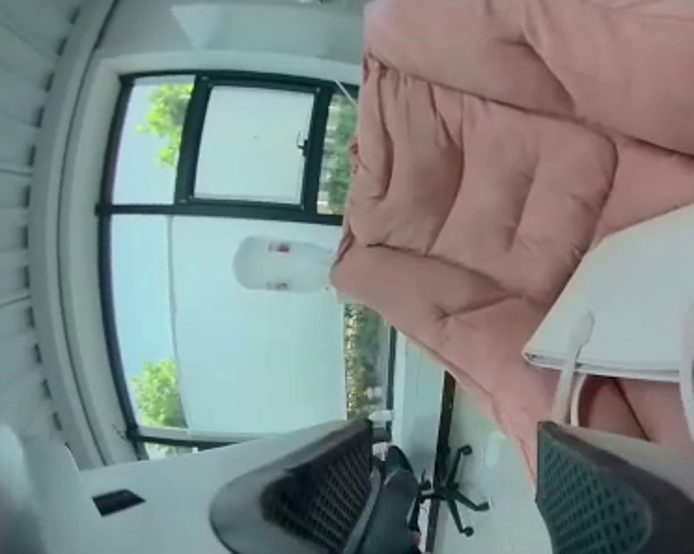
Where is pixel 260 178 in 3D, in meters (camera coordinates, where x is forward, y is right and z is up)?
(1.959, -0.607, 0.658)

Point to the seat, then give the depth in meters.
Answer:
[590, 142], 0.332 meters

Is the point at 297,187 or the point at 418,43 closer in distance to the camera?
the point at 418,43

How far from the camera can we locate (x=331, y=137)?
2005 mm

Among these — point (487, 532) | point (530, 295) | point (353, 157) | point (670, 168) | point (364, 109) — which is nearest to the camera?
point (670, 168)

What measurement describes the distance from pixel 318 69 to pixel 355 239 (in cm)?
164.7

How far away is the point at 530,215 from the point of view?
472 mm

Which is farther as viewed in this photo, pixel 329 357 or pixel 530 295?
pixel 329 357

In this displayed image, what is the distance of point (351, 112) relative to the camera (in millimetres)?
1996

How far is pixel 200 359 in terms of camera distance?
209.3 centimetres

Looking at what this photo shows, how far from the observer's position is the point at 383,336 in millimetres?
2218

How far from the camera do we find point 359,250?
702mm

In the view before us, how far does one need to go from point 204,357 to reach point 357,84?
220.9cm

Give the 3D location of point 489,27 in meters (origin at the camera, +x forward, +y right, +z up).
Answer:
(0.300, 0.173, 0.373)

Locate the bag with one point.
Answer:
(693, 291)

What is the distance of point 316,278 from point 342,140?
111.4 cm

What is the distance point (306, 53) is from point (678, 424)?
2.189 m

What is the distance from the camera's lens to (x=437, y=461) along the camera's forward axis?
1.954 metres

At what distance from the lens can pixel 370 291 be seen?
2.154 feet
